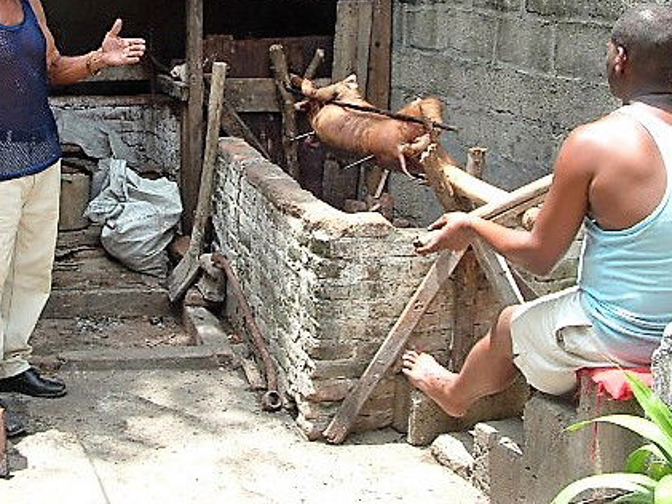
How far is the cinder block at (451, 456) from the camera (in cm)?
471.9
